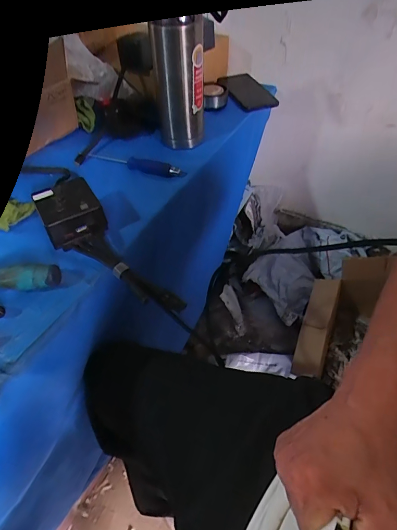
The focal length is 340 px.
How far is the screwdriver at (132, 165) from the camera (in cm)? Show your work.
Edges: (90, 155), (186, 174)
Actual span across the line of sight ≈ 16.3 cm
Span in the image = √((186 - 90)² + (174 - 155)²) = 98 px
Distance = focal length × actual span / span in the image = 340 × 16.3 / 98 = 56.6 cm
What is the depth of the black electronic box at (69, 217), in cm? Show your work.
Edges: (57, 184), (81, 240)
Actual span across the line of sight ≈ 8.2 cm
Span in the image = √((81 - 57)² + (240 - 184)²) = 61 px
Distance = focal length × actual span / span in the image = 340 × 8.2 / 61 = 45.7 cm
